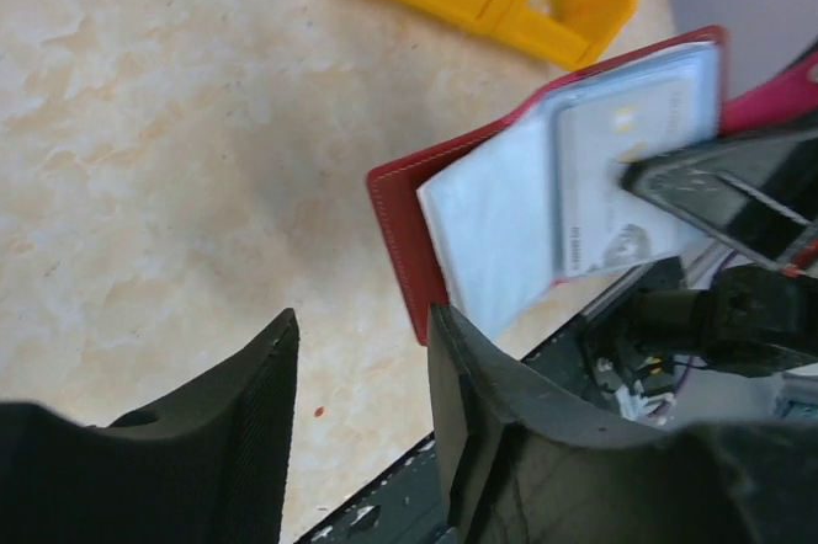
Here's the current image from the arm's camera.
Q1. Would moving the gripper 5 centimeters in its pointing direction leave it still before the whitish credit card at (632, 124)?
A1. yes

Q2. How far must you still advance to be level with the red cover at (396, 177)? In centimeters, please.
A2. It's 6.6 centimeters.

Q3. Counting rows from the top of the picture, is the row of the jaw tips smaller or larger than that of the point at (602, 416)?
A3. The row number is smaller for the jaw tips.

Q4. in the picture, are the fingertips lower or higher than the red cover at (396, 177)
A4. In the picture, the fingertips appear lower than the red cover at (396, 177).

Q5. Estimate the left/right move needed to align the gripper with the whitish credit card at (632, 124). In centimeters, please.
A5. About 10.6 centimeters to the right.

